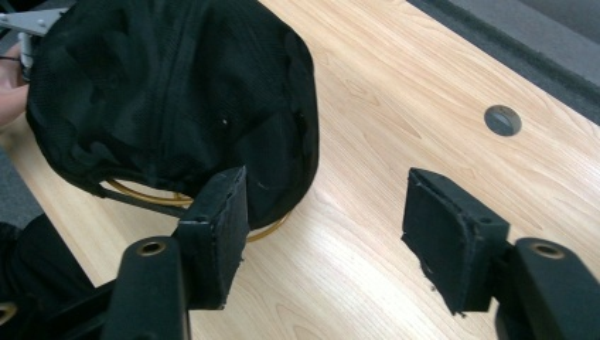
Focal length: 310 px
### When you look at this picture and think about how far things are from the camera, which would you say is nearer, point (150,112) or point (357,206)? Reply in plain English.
Point (150,112) is the nearer one.

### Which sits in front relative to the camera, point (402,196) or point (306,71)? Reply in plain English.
Looks like point (306,71).

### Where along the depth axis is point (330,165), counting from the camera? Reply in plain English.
Close to 15.7 in.

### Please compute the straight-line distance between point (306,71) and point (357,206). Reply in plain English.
Approximately 8.4 in.

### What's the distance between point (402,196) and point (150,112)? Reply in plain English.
It's about 12.4 in.

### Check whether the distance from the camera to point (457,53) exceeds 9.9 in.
yes

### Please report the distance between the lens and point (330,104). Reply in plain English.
Point (330,104) sits about 17.1 in away.

